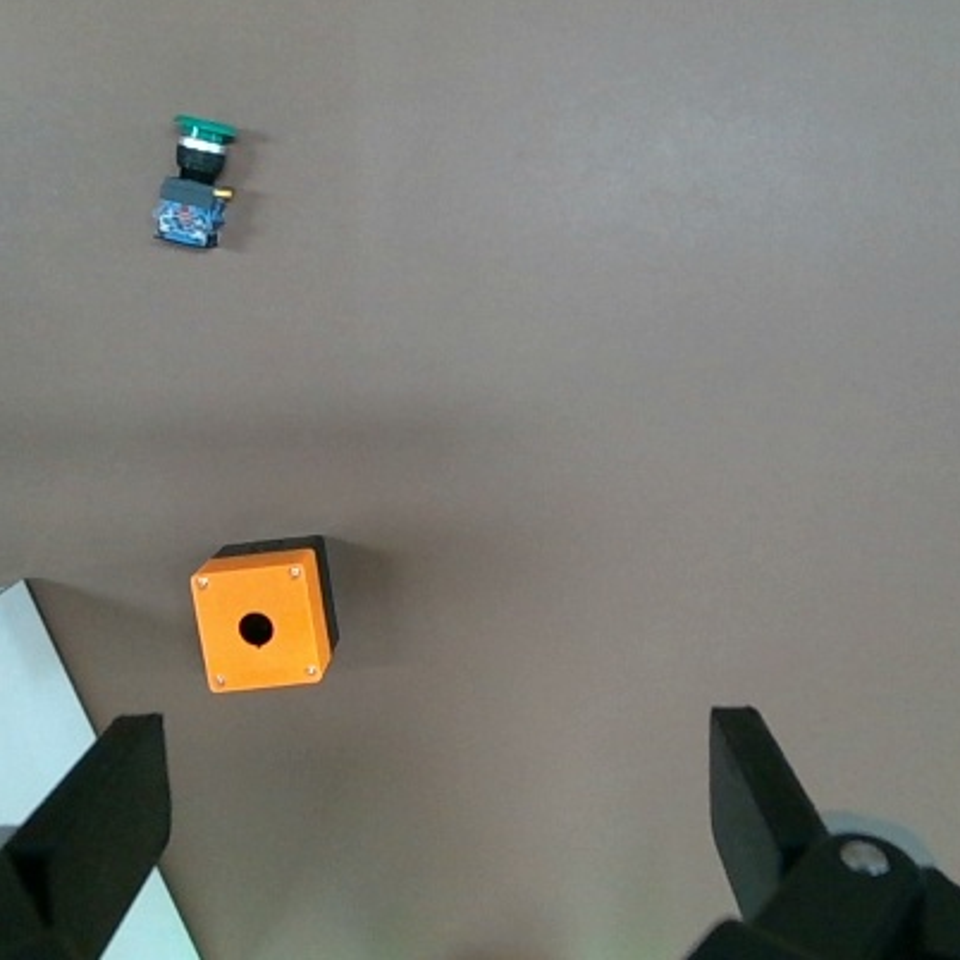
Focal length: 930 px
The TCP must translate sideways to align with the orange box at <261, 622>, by 13.5 cm left.
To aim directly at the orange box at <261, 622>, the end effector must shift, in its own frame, down.
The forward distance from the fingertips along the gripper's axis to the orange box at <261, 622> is 40.5 cm.
